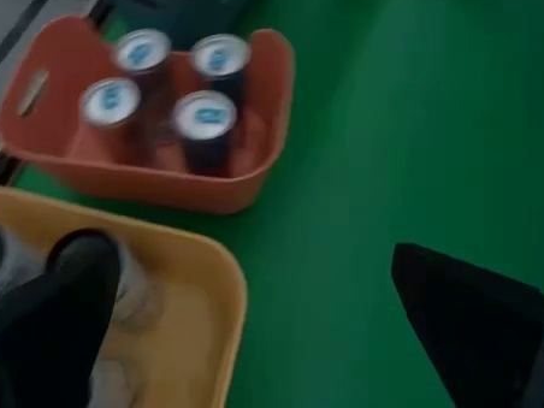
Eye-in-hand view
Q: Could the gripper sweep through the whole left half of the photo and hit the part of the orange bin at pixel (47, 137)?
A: yes
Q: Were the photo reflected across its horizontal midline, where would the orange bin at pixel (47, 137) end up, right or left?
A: left
